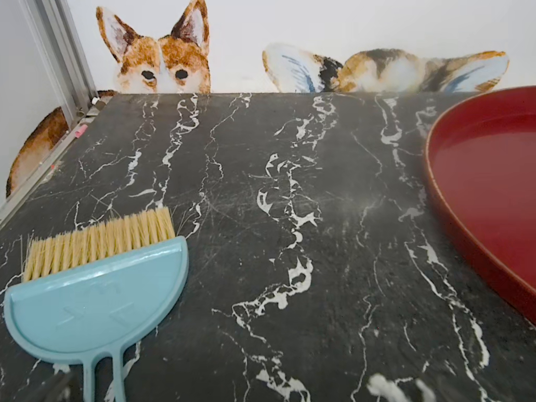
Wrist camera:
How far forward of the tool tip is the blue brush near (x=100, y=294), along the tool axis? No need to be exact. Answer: 11 cm.
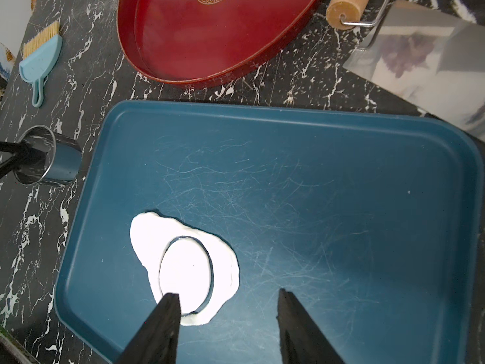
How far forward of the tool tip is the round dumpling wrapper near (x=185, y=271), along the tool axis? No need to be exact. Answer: 9 cm.
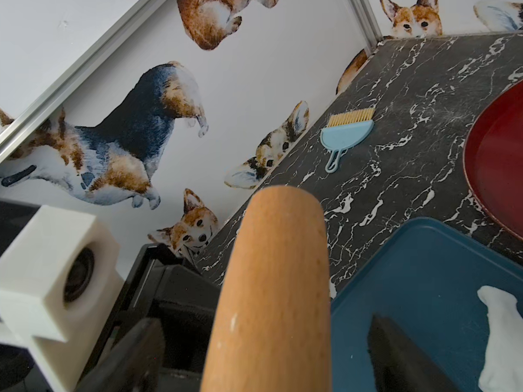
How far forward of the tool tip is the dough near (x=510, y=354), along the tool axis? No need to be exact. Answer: 10 cm.
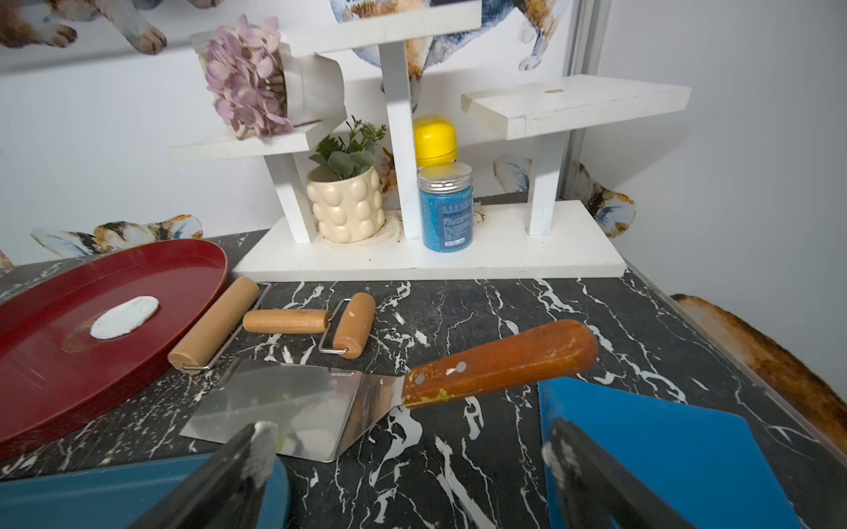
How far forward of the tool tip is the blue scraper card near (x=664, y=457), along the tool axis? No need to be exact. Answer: 5 cm.
